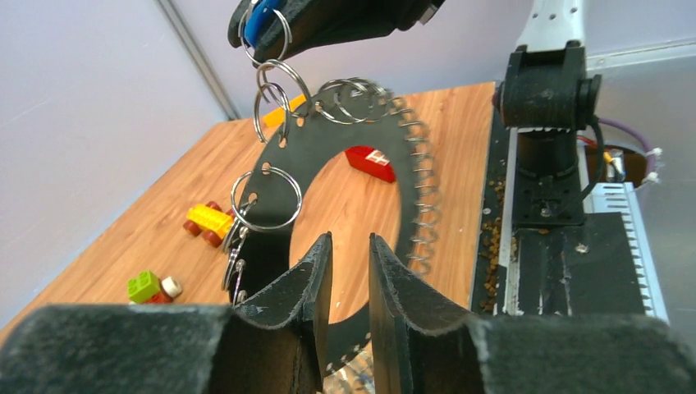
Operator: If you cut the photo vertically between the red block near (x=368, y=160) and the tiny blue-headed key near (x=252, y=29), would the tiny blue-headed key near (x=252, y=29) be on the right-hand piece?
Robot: No
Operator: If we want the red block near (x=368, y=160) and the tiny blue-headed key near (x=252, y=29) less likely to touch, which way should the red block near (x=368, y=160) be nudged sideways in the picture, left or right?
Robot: Right
